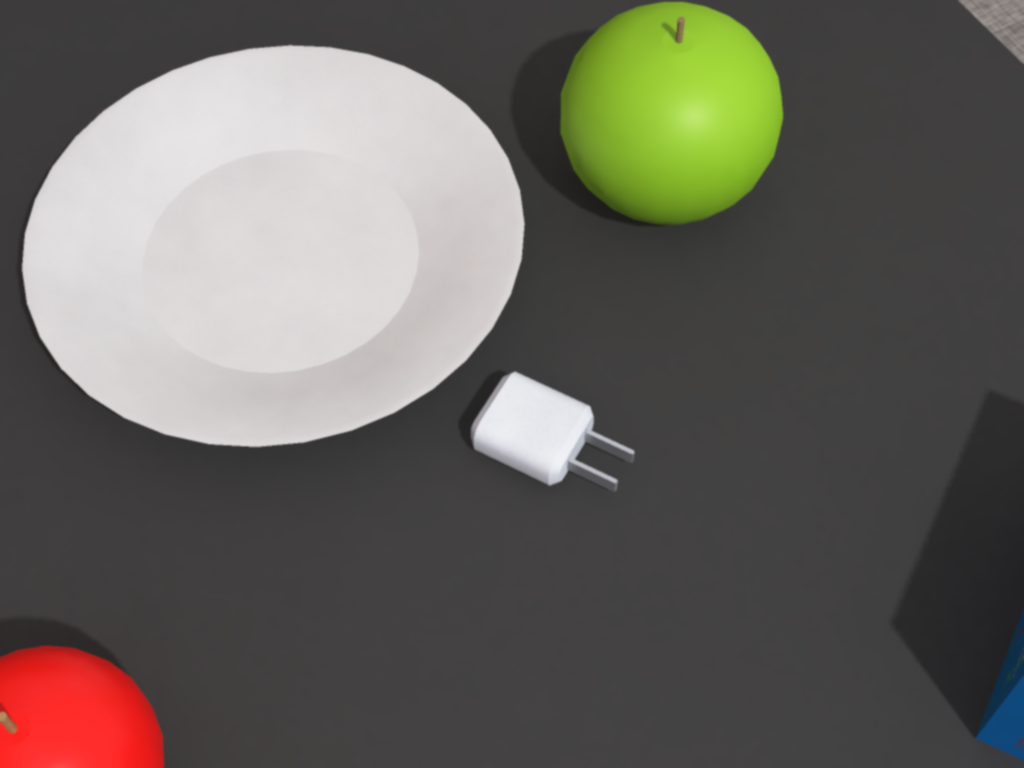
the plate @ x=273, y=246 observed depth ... 0.572 m
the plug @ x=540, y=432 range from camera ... 0.514 m
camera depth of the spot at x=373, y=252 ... 0.570 m
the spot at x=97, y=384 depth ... 0.522 m
